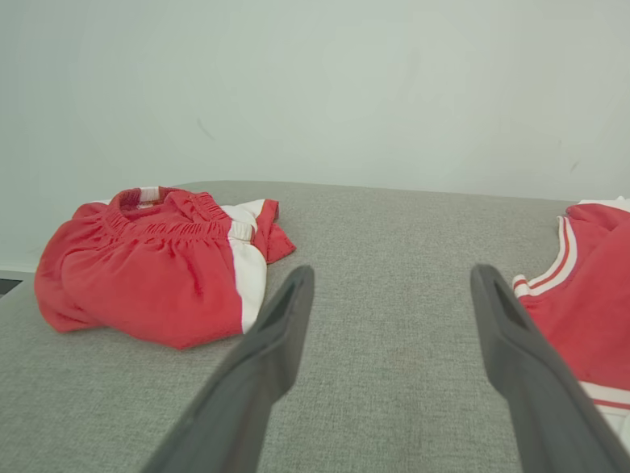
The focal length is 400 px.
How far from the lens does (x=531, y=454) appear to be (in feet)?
0.201

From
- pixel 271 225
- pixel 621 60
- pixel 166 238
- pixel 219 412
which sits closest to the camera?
pixel 219 412

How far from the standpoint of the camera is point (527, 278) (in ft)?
0.915

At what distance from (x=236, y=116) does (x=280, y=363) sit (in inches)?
23.43

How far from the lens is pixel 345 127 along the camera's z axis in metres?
0.607

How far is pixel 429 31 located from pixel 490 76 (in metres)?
0.105

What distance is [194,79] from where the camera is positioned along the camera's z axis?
62.4 centimetres

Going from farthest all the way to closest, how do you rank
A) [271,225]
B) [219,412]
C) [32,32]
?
[32,32]
[271,225]
[219,412]

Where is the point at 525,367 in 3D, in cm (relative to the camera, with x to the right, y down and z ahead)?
(4.2, 2.6, 7.0)

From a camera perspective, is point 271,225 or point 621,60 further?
point 621,60

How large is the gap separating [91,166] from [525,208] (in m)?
0.676

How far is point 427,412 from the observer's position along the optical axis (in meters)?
0.197

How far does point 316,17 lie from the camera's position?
0.555 m

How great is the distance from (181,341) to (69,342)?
0.085m

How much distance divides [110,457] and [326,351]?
12.0 cm

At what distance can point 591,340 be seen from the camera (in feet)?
0.685

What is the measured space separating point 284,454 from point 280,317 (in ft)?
0.434

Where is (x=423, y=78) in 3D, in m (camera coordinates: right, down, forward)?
(0.155, -0.226, 0.556)

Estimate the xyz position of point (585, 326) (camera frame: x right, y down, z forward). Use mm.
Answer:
(172, 57, 220)

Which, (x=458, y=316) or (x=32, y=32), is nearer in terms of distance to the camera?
(x=458, y=316)

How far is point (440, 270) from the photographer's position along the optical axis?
0.973 ft

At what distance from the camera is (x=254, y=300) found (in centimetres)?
25.5

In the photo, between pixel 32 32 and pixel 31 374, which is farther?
pixel 32 32
